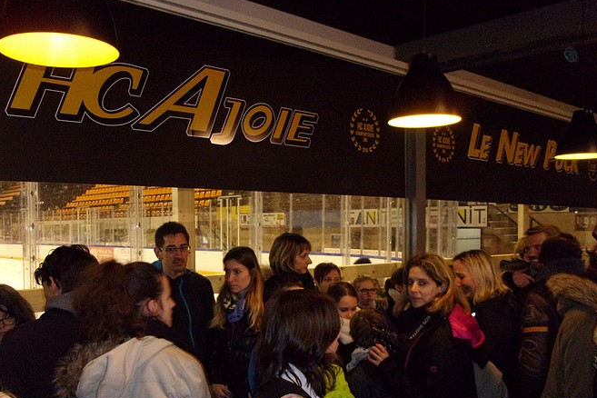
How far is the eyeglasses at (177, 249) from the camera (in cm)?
283.0
